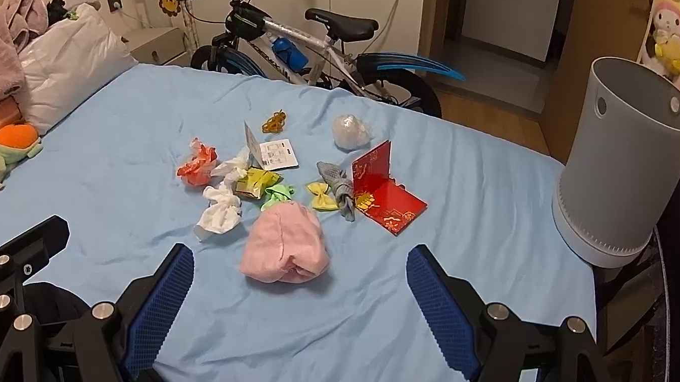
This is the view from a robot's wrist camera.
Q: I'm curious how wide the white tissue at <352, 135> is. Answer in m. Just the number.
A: 0.068
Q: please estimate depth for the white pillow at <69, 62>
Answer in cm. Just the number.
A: 76.3
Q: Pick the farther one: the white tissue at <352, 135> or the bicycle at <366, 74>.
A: bicycle
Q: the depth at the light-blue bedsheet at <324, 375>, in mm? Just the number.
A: 299
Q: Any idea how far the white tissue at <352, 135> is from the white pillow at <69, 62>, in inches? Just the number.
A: 35.9
